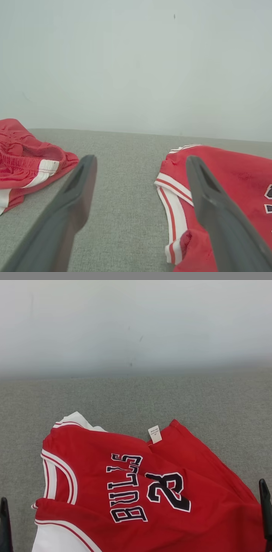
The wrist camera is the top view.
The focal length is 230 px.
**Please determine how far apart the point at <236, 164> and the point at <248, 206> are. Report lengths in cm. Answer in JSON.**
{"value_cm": 5.6}

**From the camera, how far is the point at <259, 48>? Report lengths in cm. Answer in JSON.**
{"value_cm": 59.5}

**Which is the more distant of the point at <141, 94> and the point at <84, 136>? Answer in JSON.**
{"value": "point at <141, 94>"}

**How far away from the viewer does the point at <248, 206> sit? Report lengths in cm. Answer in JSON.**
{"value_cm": 26.7}

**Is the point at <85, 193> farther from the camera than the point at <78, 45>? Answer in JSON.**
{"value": false}

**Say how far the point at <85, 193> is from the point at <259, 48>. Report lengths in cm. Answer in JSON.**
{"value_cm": 66.1}

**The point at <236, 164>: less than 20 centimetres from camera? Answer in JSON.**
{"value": false}

